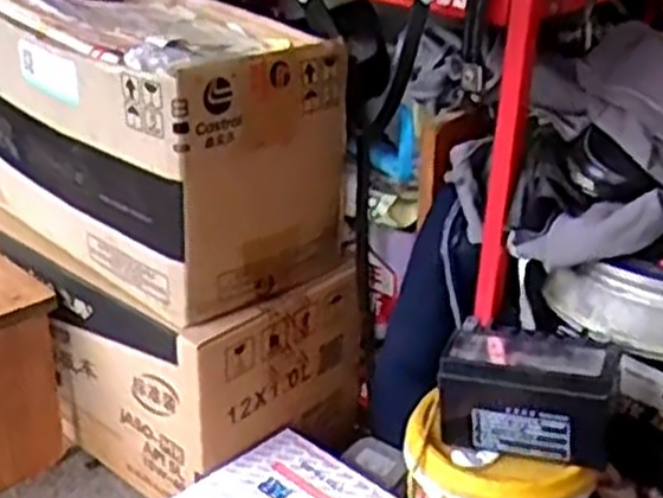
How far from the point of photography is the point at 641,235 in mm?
834

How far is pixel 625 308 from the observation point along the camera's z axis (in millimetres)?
858

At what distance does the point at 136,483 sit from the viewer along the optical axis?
3.346 ft

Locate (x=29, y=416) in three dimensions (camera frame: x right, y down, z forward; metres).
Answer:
(-0.327, 0.181, 1.025)

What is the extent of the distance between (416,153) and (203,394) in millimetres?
324

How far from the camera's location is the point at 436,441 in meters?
0.870

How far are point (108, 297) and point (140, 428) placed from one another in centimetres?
14.4

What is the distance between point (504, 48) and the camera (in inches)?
32.34

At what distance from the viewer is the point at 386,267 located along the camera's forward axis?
3.379ft

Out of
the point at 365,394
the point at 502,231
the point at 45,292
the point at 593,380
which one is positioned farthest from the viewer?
the point at 365,394

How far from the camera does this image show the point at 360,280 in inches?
40.25

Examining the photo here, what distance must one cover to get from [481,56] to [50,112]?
41.2cm

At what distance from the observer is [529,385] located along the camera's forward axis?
81.5cm

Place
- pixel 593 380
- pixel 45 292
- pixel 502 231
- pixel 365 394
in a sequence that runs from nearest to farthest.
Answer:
1. pixel 593 380
2. pixel 502 231
3. pixel 45 292
4. pixel 365 394

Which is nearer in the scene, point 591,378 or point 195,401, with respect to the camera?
point 591,378

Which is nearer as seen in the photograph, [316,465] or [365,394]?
[316,465]

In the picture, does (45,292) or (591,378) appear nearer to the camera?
(591,378)

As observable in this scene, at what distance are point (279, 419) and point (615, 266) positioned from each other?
37.3cm

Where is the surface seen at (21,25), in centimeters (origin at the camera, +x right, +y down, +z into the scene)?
(-30.4, -21.9, 93.3)

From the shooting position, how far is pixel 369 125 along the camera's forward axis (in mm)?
985

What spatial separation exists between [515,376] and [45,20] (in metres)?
0.562

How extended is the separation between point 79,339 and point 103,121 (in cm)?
27.0

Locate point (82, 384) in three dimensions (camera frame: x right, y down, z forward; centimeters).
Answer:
(-27.4, 14.9, 104.3)
